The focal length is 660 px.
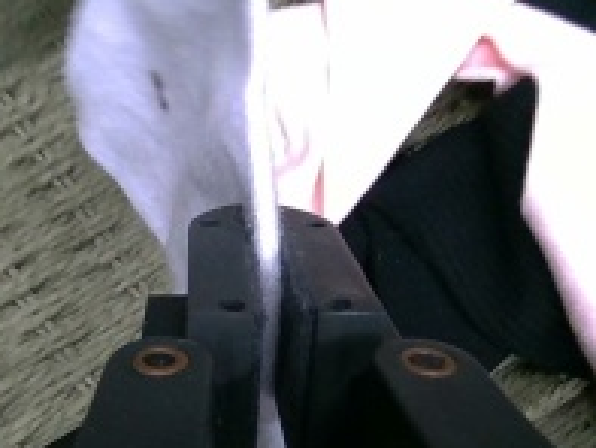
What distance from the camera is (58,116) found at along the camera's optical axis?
19.4 cm

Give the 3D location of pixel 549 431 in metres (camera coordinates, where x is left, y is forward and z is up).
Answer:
(-0.080, 0.220, -0.067)

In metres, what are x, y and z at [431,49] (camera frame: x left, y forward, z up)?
(-0.039, 0.208, 0.052)

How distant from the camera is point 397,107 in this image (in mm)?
206

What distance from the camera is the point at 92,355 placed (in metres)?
0.187

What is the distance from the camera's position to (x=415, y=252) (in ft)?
0.675

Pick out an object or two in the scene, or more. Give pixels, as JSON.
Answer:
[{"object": "white sock", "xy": [176, 68]}]

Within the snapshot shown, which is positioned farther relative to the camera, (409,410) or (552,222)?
(552,222)

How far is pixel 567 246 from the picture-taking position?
190mm

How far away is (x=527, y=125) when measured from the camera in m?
0.192

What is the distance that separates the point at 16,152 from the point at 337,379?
0.470 ft

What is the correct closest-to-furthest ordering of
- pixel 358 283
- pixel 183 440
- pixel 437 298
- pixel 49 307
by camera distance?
1. pixel 183 440
2. pixel 358 283
3. pixel 49 307
4. pixel 437 298

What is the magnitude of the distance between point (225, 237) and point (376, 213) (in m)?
0.100

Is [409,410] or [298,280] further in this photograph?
[298,280]

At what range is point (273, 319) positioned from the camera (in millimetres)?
104

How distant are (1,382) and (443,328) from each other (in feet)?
0.435

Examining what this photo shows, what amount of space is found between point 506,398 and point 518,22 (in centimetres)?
16.9

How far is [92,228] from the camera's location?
192 millimetres
